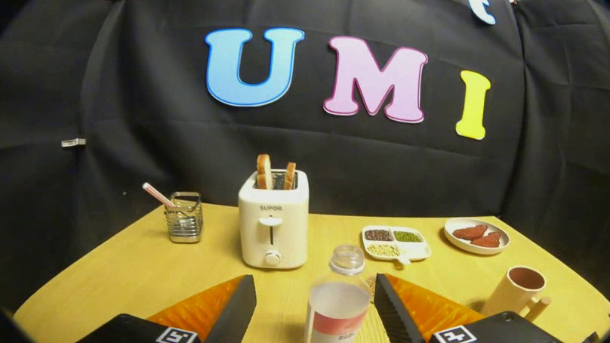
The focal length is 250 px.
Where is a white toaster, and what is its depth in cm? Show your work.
Location: (272, 208)
Endpoints: (239, 219), (307, 219)
Span in the image = 307 - 239 = 68 px
True span: about 11.1 cm
Distance = focal length * true span / span in the image = 250 * 11.1 / 68 = 40.8 cm
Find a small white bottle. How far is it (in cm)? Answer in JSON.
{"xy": [339, 297], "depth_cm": 17.7}
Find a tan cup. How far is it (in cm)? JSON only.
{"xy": [513, 287], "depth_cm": 21.8}
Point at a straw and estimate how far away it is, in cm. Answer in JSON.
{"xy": [148, 187], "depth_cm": 36.7}
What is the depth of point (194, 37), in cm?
60.6
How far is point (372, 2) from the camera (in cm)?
64.9
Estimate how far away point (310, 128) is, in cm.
73.0
